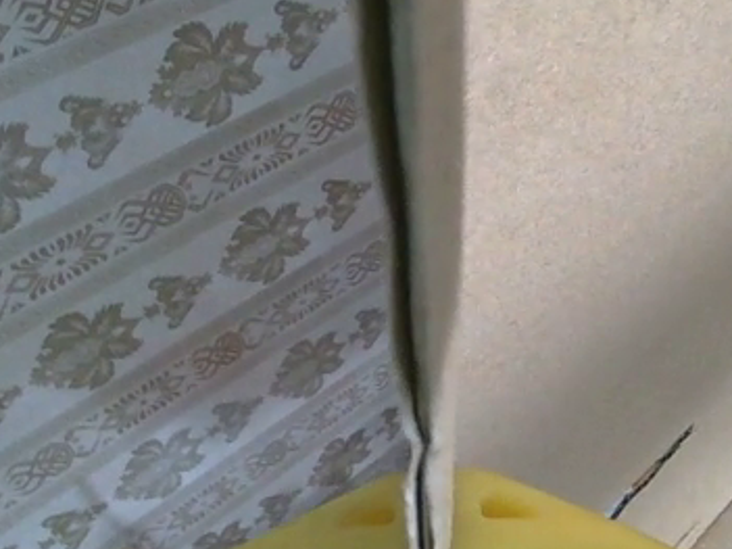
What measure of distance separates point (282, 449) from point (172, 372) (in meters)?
0.164

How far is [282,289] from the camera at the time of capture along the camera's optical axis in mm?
615

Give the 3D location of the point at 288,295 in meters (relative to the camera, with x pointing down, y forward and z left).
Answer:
(0.015, 0.624, 0.057)

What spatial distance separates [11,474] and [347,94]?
1.092ft

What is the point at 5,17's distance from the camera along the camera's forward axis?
1.313 ft

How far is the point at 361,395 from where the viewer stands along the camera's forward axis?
0.749 m

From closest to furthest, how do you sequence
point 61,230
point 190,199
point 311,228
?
point 61,230 < point 190,199 < point 311,228

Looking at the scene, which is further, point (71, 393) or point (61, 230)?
point (71, 393)

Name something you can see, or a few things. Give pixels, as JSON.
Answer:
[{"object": "cardboard panel", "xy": [693, 17]}]

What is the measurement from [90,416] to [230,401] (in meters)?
0.111

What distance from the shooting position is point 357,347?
0.707 meters

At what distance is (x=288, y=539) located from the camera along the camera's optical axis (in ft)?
0.259

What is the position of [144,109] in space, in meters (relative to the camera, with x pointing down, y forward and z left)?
(-0.095, 0.471, 0.126)

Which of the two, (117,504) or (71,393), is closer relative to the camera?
(71,393)

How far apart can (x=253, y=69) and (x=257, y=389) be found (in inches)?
10.65

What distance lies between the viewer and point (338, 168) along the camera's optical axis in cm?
58.1

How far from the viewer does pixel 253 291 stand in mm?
599

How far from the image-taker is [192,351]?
1.956 feet
